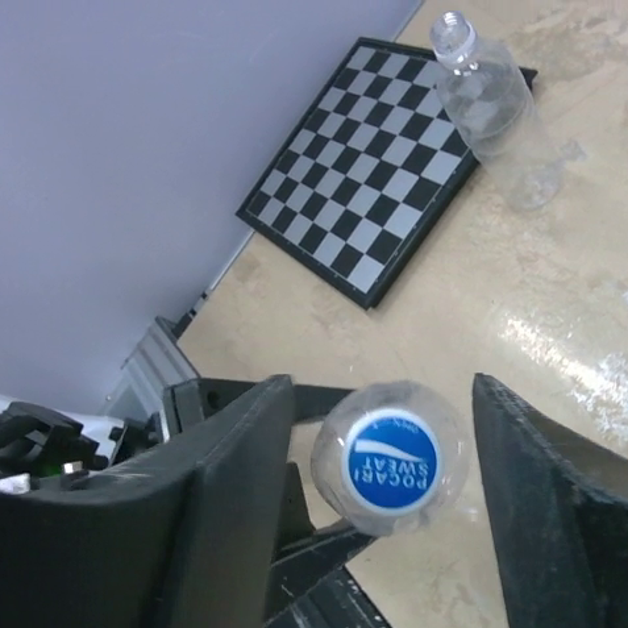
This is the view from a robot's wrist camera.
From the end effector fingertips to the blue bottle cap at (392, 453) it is 0.8 inches.
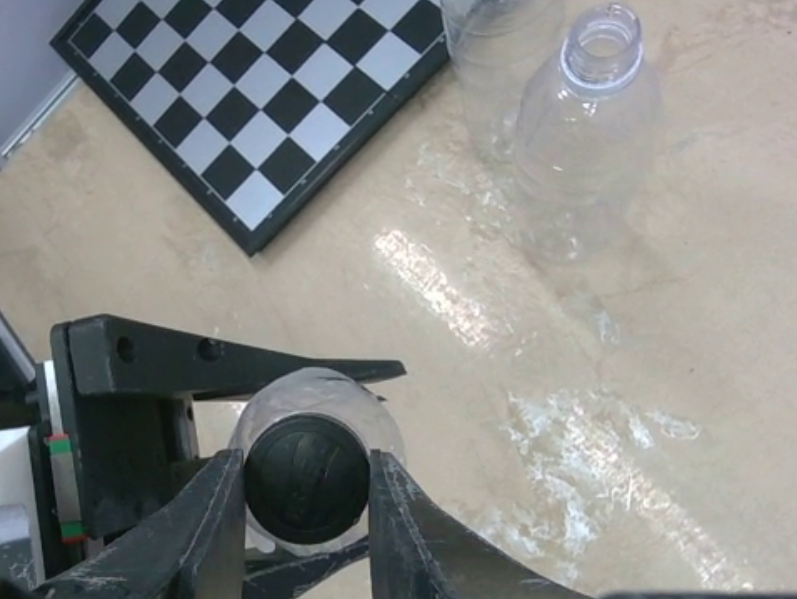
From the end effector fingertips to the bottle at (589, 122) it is 8.9 inches.
